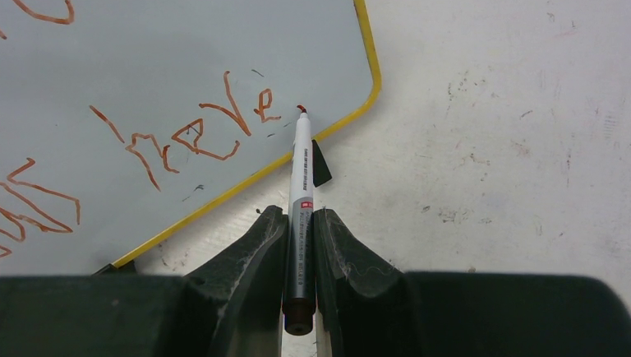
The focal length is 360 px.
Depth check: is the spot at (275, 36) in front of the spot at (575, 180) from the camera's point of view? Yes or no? Yes.
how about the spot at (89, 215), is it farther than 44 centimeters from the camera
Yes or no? No.
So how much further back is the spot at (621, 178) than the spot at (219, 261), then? 14 centimeters.
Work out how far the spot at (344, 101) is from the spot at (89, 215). 16 centimeters.
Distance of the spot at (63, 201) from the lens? 18 centimeters.
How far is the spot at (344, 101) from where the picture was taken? 22 centimeters.
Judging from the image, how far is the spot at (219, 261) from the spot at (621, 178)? 26 centimeters.
